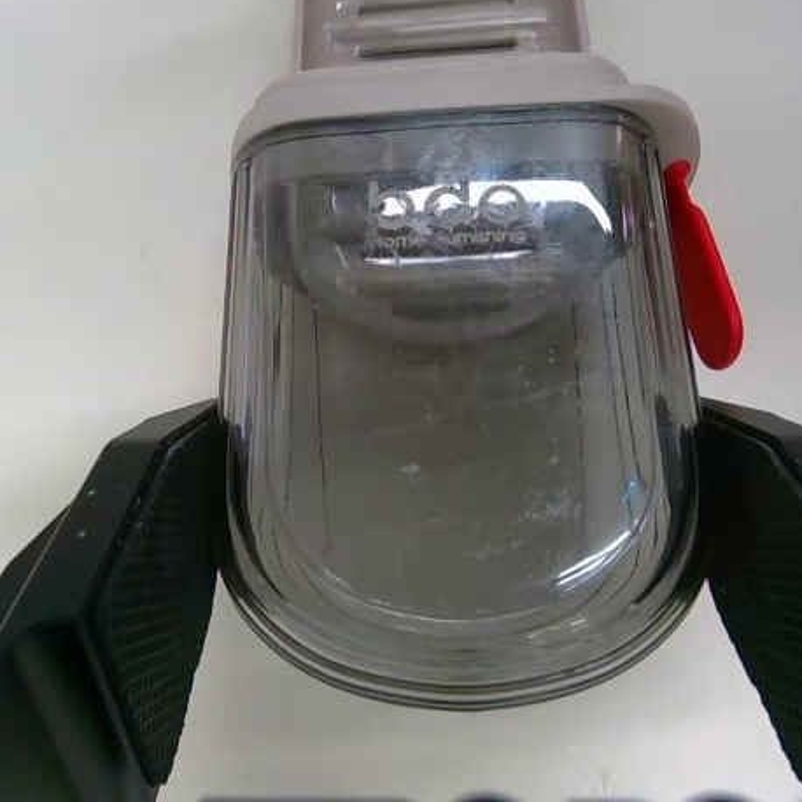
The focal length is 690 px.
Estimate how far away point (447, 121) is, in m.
0.093
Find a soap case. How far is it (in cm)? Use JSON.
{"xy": [457, 435], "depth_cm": 8.8}
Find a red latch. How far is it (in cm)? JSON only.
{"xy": [703, 288], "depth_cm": 9.9}
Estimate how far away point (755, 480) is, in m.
0.076
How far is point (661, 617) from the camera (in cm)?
8.4
